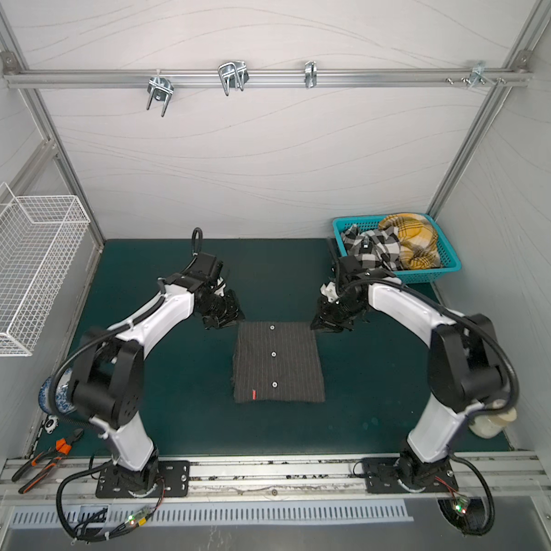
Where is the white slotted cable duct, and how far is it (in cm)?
(321, 511), 71.7 cm
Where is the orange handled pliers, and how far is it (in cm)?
(63, 446), 78.1 cm
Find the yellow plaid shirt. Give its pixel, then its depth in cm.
(418, 236), 108.4 cm
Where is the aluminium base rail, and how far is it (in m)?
(215, 478), 0.762 m
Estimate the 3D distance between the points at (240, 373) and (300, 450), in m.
0.227
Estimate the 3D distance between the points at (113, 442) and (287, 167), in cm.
85.2
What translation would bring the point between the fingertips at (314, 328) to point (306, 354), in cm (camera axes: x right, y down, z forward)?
-2.1, 7.0, 0.4
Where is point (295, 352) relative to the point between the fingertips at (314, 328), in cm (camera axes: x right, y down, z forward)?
-5.2, 6.5, 0.4
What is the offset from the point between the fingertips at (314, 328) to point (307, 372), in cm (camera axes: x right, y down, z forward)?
-2.5, 10.9, -3.5
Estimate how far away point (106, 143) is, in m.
0.981
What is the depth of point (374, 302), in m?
0.667
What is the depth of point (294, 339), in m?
0.960
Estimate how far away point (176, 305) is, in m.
0.605
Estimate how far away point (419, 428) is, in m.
0.633
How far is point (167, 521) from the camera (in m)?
0.706
